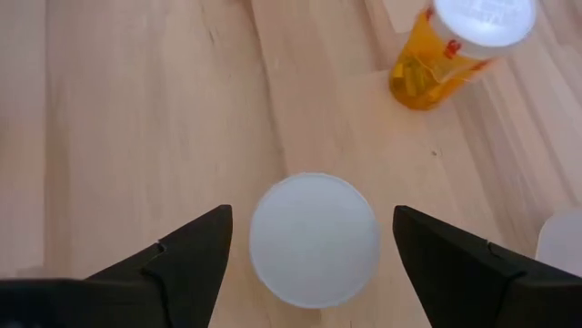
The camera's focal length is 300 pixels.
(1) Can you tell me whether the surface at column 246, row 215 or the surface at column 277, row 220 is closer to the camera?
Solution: The surface at column 277, row 220.
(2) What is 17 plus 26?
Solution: 17 plus 26 is 43.
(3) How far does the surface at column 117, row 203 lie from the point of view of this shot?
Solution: 17 centimeters.
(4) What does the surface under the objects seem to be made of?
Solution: It seems to be made of light-coloured wood.
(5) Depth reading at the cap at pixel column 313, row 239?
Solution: 10 centimeters.
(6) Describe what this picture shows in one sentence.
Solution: A black two-fingered gripper is positioned around a round white lid above a pale wooden surface, with an orange see-through bottle with a white lid nearby and part of another white object at the right edge.
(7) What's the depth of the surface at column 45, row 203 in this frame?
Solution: 16 centimeters.
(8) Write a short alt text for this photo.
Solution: Overhead view of a black gripper around a white round top on a wooden surface.
